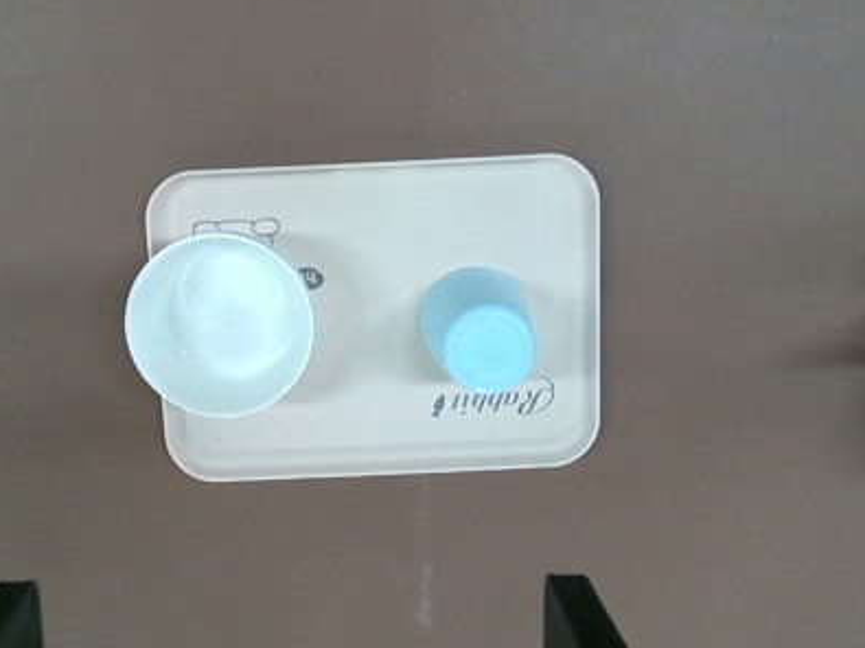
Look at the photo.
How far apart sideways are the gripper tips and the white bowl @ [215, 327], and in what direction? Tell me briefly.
Roughly 8.2 cm to the left.
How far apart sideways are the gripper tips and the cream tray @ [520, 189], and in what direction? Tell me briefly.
Roughly 12.4 cm to the right.
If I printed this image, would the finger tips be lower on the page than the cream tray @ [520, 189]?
Yes.
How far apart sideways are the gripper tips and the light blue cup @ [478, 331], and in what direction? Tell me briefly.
Roughly 8.5 cm to the right.
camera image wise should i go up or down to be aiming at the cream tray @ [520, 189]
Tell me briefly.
Shift up.
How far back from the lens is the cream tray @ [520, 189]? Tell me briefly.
Roughly 57.3 cm.
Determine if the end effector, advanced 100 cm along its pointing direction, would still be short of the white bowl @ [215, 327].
No.
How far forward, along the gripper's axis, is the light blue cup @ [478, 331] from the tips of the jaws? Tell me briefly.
34.0 cm from the fingertips.
